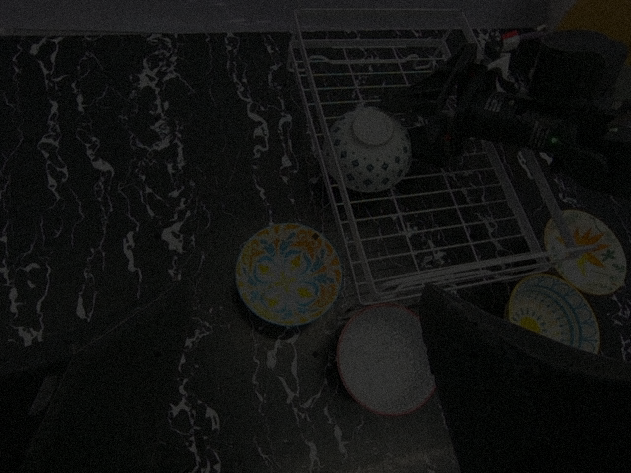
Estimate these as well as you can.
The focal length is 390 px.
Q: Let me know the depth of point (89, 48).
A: ~568 millimeters.
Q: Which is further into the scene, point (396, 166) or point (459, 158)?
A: Point (459, 158).
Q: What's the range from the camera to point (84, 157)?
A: ~504 millimeters.
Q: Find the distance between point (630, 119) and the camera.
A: ~373 millimeters.
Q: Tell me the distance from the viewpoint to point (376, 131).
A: ~461 millimeters.
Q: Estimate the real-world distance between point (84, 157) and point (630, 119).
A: ~624 millimeters.
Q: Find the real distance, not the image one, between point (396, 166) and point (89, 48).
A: ~486 millimeters.
